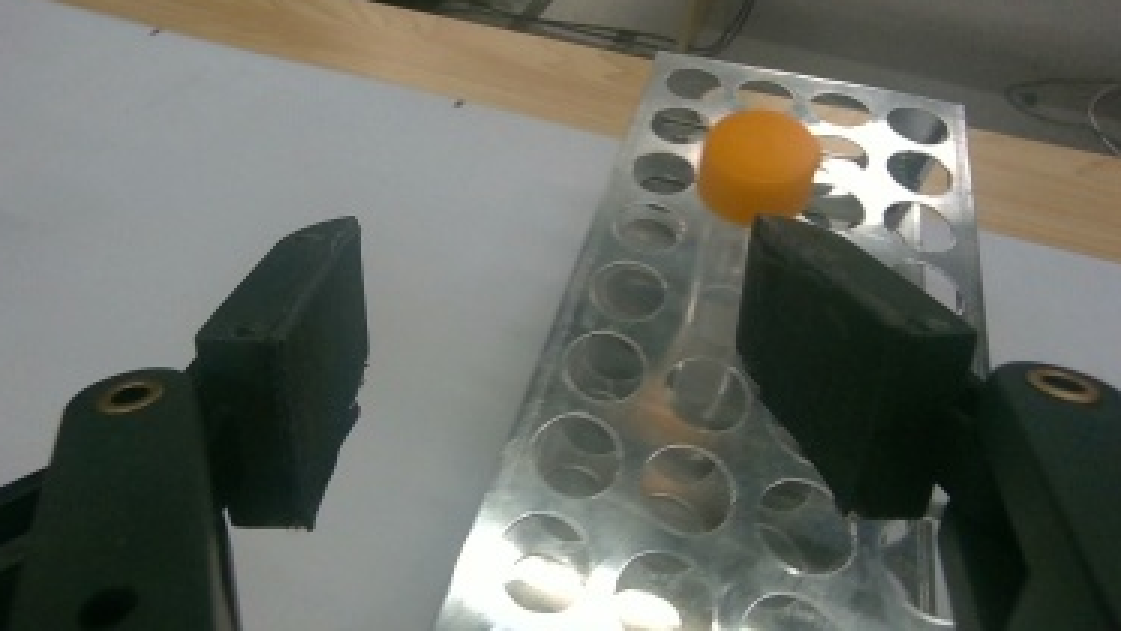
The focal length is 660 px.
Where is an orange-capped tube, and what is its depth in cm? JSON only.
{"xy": [761, 154], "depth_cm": 11.6}
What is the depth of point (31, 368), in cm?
24.2
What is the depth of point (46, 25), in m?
0.391
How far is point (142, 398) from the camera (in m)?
0.072
